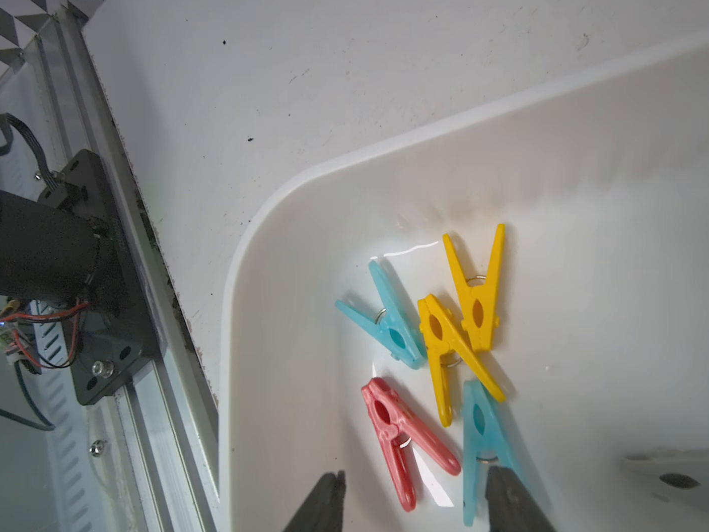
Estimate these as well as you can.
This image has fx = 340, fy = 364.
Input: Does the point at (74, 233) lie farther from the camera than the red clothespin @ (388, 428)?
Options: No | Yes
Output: Yes
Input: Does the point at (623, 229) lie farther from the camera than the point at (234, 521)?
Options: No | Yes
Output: Yes
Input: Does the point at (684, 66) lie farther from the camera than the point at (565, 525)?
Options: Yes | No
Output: No
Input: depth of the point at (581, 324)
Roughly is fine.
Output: 5 in
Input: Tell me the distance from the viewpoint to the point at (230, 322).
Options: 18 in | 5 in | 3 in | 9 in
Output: 5 in
